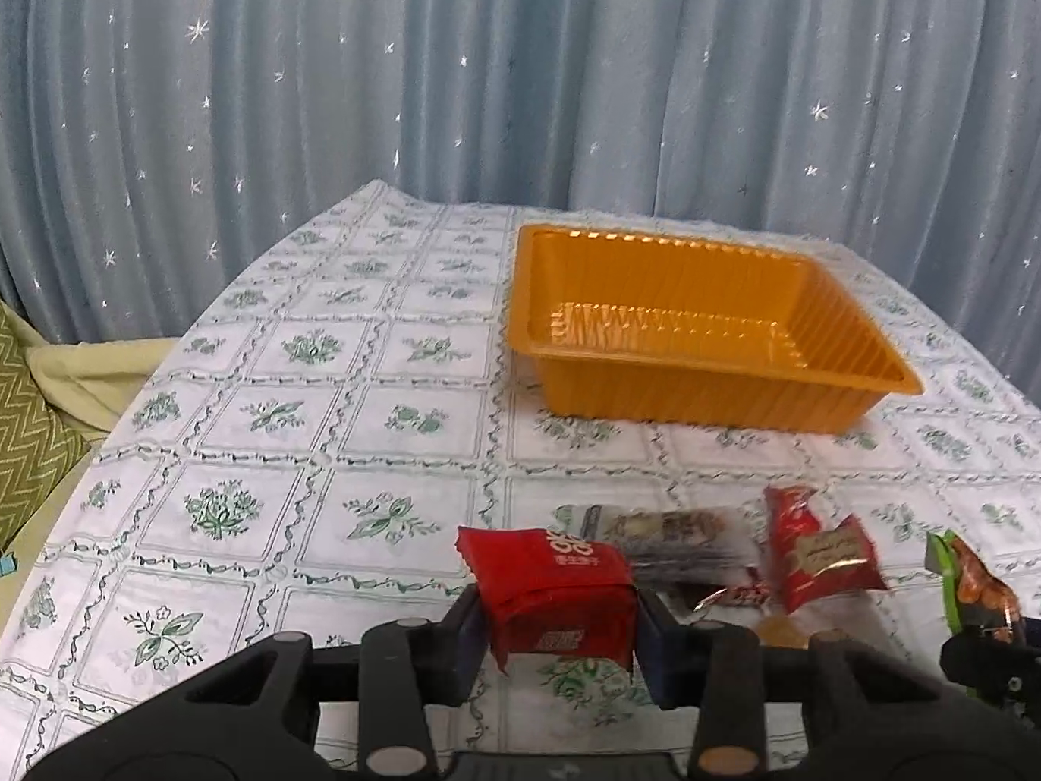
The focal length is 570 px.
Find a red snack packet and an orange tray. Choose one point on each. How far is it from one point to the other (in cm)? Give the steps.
Red snack packet: at (554, 593), depth: about 13.5 cm
Orange tray: at (634, 325), depth: about 46.5 cm
Offset in the image plane: about 15.8 cm
Depth offset = 46.5 - 13.5 = 33.0 cm
Distance = sqrt(offset in the image plane^2 + depth offset^2) = sqrt(15.8^2 + 33.0^2) = 36.6 cm
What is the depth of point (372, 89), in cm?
66.2
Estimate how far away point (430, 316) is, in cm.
44.7
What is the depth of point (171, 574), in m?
0.232
